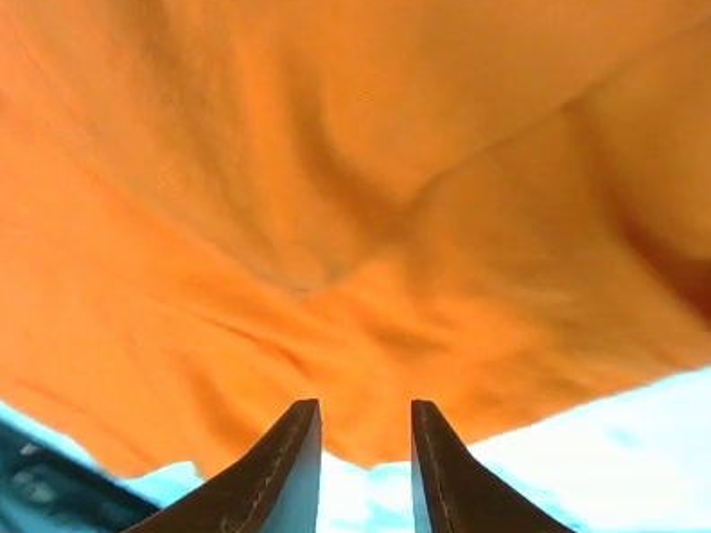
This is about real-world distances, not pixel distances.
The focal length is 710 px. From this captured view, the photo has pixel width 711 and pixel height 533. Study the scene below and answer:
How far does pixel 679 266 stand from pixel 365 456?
119mm

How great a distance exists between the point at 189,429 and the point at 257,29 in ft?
0.523

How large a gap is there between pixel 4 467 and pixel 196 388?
0.707 ft

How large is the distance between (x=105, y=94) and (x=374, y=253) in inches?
2.50

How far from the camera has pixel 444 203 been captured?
0.479ft

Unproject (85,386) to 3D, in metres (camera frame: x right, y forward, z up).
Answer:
(-0.104, 0.275, -0.047)

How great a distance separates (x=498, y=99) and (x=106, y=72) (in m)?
0.076

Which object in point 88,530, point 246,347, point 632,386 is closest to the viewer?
point 632,386

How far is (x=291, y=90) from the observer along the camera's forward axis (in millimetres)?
136

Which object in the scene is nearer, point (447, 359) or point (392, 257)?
point (392, 257)

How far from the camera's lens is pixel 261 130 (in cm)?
14.3

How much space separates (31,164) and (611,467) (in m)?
0.188

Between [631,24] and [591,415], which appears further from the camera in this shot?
[591,415]

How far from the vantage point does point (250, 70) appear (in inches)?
5.33

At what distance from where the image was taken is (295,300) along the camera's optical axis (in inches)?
7.39

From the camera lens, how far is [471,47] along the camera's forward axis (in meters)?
0.118

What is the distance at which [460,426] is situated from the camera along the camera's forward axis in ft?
0.665

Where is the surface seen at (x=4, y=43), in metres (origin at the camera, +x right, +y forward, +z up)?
(-0.070, 0.148, 0.045)

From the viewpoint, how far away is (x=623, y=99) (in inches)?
4.65

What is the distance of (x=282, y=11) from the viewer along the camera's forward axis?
12.5 cm

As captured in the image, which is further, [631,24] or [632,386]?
[632,386]

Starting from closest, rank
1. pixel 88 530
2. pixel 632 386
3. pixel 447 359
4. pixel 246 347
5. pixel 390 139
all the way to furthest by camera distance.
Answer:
1. pixel 390 139
2. pixel 632 386
3. pixel 447 359
4. pixel 246 347
5. pixel 88 530

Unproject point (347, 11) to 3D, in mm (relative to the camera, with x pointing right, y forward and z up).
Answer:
(-1, 121, 42)
